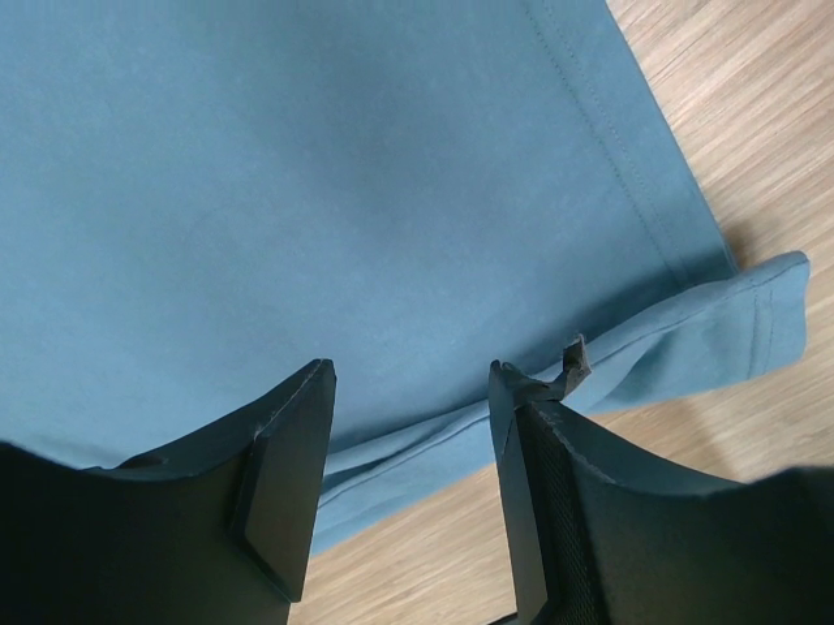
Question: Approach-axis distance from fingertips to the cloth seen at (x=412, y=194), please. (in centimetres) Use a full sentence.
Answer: The approach-axis offset between the TCP and the cloth seen at (x=412, y=194) is 9.9 centimetres.

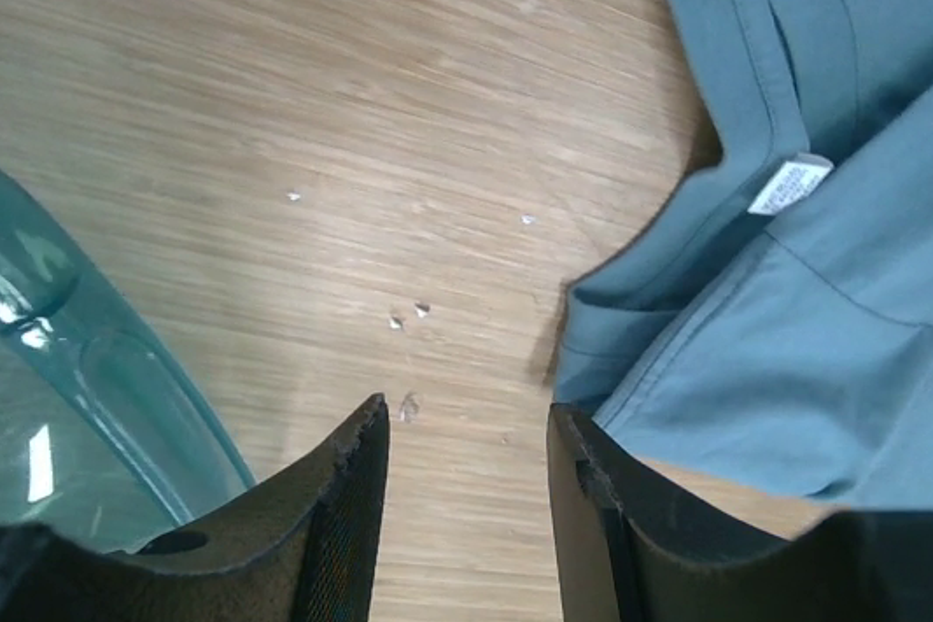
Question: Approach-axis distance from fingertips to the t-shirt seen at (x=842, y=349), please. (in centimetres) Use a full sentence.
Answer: The approach-axis offset between the TCP and the t-shirt seen at (x=842, y=349) is 9.7 centimetres.

